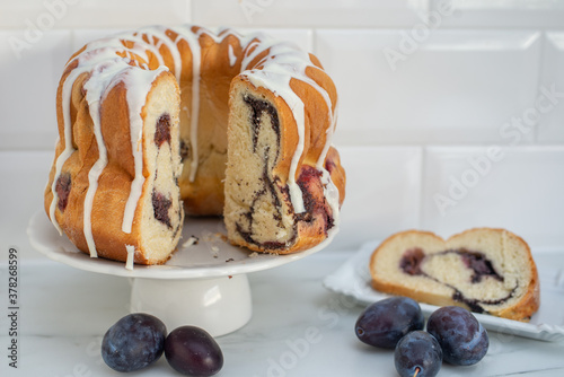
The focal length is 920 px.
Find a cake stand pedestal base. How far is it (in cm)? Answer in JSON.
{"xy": [195, 301], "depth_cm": 71.0}
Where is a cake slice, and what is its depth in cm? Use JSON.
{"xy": [460, 271], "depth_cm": 77.9}
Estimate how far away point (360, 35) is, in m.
0.85
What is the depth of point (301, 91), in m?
0.69
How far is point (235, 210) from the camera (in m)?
0.74
